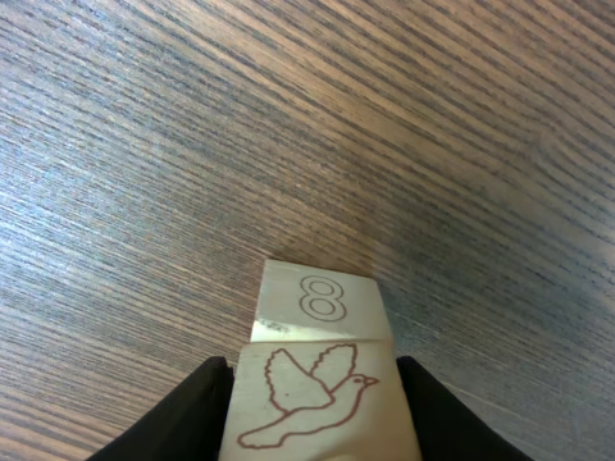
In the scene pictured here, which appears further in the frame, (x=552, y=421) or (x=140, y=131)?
(x=552, y=421)

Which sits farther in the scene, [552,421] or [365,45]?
[552,421]

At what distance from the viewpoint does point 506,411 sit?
13.6 cm

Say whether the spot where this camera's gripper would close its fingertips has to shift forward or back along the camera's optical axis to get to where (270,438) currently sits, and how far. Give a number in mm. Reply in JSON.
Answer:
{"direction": "back", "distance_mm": 31}

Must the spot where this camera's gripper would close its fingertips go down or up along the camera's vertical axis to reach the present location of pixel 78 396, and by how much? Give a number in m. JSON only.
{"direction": "down", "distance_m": 0.019}

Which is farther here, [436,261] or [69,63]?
[436,261]

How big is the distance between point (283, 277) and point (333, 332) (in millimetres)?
24

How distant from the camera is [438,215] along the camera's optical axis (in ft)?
0.356

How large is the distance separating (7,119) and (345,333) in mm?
93

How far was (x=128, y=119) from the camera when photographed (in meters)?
0.099

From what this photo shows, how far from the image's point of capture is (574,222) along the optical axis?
10.9 centimetres

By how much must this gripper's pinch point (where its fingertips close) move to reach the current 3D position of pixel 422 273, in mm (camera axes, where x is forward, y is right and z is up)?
(20, 31, 22)

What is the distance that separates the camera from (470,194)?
0.106m

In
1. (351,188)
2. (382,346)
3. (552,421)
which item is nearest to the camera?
(382,346)

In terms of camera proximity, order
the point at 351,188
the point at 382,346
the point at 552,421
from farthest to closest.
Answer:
1. the point at 552,421
2. the point at 351,188
3. the point at 382,346

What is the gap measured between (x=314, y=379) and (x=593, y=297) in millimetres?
94

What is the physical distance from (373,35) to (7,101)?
8.6 cm

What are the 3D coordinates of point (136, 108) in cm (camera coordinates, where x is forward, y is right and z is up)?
(9.8, -4.0, 2.9)

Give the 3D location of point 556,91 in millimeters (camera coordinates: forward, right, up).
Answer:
(96, 59, 33)

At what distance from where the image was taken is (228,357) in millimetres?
127

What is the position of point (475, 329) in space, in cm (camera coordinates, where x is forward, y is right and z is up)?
(12.3, 5.1, -3.0)

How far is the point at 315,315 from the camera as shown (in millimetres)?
90

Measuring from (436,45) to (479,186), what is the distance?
0.036 m

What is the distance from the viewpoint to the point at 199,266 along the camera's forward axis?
0.114 meters

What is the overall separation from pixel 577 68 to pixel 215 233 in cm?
9.6

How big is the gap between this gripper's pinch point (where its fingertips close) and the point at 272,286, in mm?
23

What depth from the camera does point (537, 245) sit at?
0.112 m
